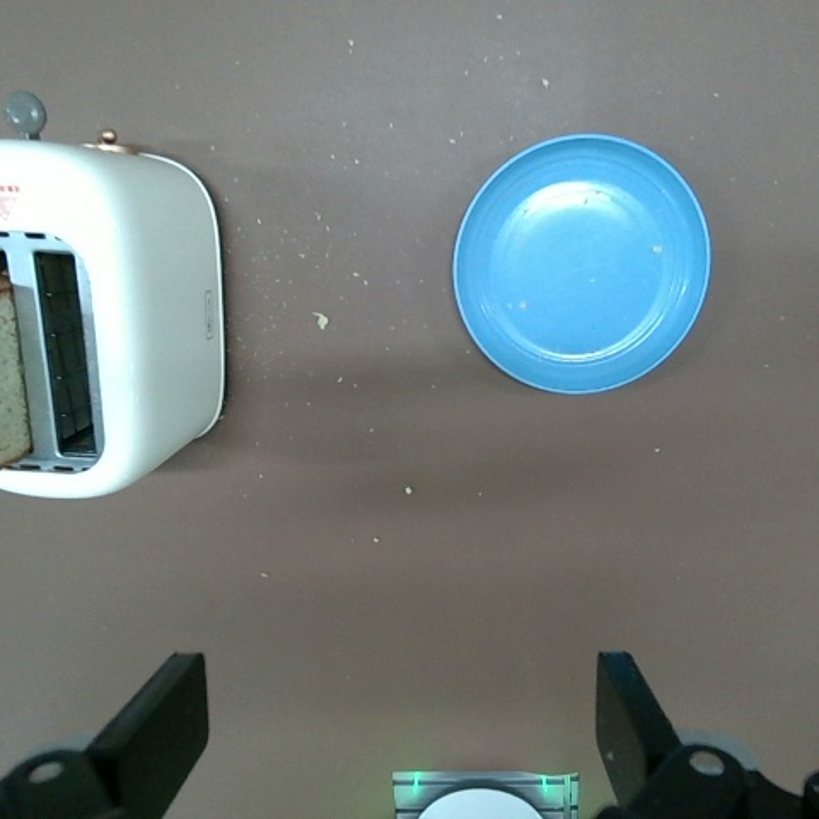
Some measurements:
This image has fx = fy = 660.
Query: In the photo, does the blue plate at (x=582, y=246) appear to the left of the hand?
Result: No.
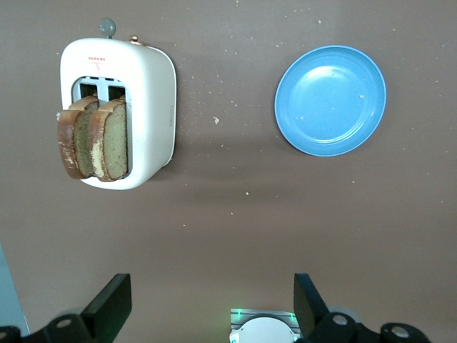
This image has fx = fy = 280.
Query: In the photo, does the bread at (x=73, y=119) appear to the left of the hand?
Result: Yes.
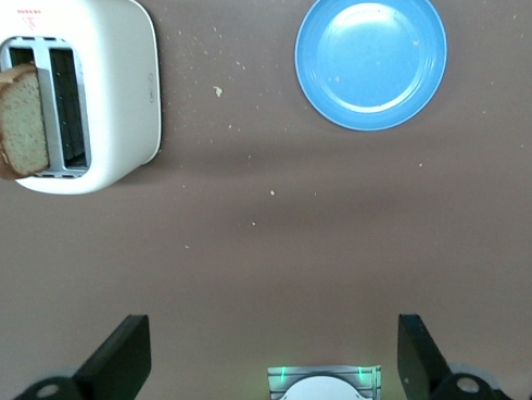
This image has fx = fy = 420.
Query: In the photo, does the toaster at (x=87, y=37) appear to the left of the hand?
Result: Yes.
